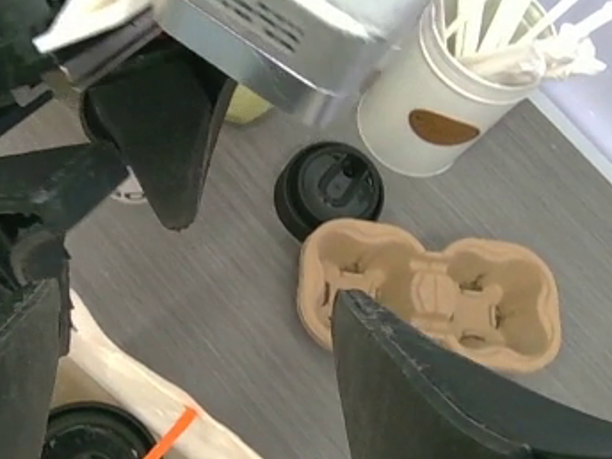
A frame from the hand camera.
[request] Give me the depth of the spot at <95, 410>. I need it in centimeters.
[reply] 37
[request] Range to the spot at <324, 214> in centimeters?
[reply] 58
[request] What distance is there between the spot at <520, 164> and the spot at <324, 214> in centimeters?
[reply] 24
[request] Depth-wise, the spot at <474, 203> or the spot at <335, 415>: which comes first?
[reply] spot at <335, 415>
